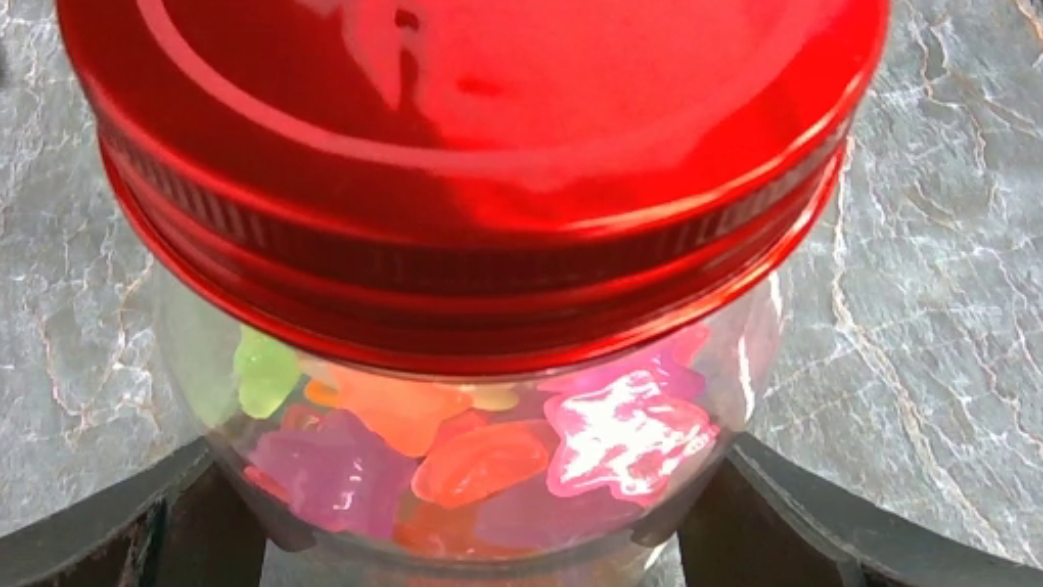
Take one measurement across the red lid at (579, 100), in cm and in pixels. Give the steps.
True span: about 5.0 cm
Opposite edges: (91, 100), (857, 100)
Span in pixels = 857 - 91 = 766 px
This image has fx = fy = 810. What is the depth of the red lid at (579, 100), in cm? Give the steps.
Depth = focal length * true span / span in pixels = 810 * 5.0 / 766 = 5.3 cm
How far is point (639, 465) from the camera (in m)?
0.076
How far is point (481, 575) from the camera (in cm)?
8.4
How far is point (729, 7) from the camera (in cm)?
5.5
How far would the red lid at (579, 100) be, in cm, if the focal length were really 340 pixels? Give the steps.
Depth = focal length * true span / span in pixels = 340 * 5.0 / 766 = 2.2 cm
